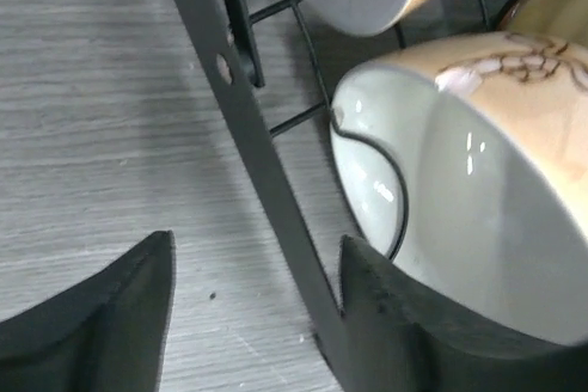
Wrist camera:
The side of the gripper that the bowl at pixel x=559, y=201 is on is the right.
